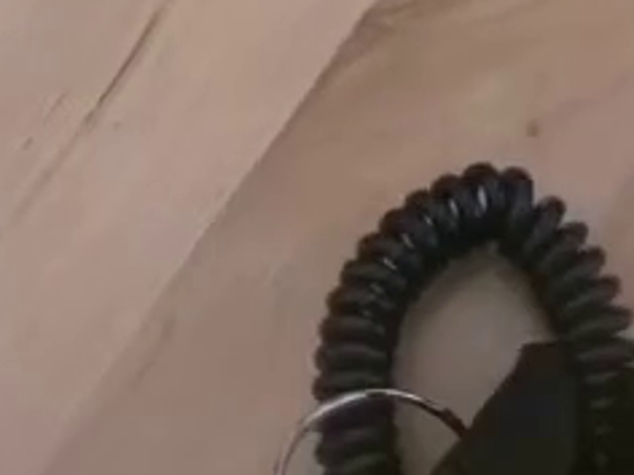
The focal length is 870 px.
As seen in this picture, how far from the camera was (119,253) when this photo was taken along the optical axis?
0.313 ft

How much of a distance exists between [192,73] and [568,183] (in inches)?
1.65

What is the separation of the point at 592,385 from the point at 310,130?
0.128 feet

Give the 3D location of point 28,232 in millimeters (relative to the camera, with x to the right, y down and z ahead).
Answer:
(-29, -1, 99)

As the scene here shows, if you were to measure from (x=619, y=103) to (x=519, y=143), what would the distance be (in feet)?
0.04

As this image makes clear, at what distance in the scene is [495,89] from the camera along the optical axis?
0.09 m

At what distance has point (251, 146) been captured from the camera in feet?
0.31

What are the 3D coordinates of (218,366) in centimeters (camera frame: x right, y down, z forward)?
(-0.9, 1.3, 9.0)

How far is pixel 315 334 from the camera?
0.09 m

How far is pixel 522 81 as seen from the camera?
0.09 meters

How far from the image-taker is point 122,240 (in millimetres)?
96

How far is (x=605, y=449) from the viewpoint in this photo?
78 millimetres

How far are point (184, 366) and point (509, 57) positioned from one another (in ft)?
0.15

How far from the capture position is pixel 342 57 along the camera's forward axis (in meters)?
0.09

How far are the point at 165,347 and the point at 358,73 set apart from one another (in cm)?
3.4

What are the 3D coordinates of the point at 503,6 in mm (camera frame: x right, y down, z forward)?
(20, -25, 91)

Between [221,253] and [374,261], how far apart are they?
1.6 centimetres

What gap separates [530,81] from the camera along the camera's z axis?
0.09 m
